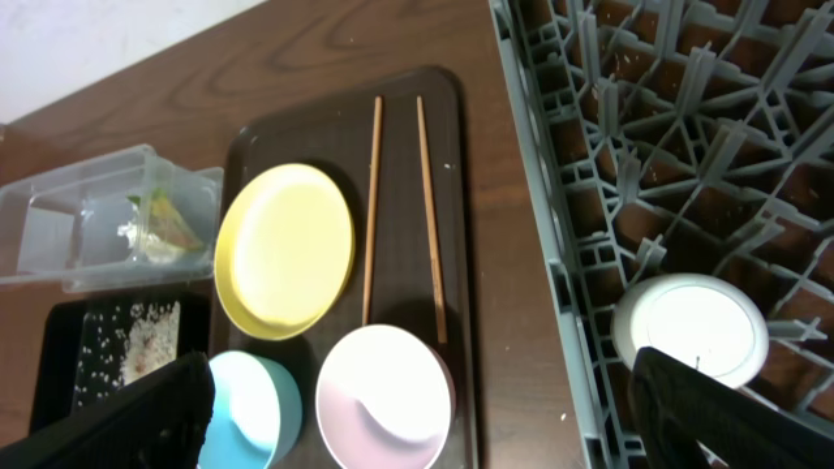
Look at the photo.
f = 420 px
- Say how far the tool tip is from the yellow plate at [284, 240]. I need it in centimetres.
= 39.0
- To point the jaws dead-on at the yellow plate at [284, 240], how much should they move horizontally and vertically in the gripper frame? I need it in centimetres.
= left 14.1, down 12.7
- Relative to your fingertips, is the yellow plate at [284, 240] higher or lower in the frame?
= higher
